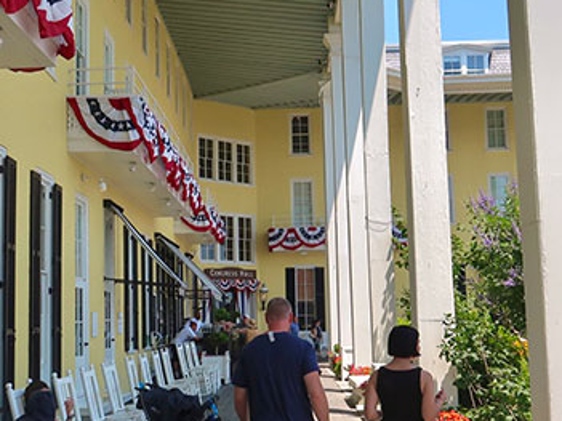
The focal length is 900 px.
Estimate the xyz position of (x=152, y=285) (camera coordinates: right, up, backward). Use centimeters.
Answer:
(-276, -162, -1921)

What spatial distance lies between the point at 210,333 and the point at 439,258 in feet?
44.4

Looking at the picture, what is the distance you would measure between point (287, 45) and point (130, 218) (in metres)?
9.12

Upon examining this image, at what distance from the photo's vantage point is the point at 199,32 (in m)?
24.5

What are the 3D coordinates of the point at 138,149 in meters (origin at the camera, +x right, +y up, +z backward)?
(-1.96, 0.83, -12.30)

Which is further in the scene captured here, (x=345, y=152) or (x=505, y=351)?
(x=345, y=152)

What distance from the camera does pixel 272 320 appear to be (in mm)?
5583

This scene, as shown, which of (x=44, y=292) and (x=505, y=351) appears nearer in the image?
(x=505, y=351)

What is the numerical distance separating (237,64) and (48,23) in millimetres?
20064

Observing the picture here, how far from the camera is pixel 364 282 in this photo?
16647 millimetres

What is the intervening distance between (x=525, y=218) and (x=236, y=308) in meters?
24.8

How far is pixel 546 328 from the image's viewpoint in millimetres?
4694

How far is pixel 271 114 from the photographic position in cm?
3442

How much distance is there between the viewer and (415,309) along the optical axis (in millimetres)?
9390

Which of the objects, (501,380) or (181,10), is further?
(181,10)

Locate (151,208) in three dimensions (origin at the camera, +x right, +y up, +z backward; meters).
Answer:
(-2.76, 0.03, -19.06)

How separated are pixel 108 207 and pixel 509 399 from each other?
29.3ft

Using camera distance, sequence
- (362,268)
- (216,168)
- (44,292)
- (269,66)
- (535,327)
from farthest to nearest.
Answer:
(216,168) > (269,66) > (362,268) > (44,292) > (535,327)

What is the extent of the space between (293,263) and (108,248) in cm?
1857

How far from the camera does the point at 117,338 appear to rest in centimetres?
1573

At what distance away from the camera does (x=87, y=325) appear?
13524 millimetres

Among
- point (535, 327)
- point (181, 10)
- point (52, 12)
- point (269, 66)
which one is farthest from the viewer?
point (269, 66)

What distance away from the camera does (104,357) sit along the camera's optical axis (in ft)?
48.1
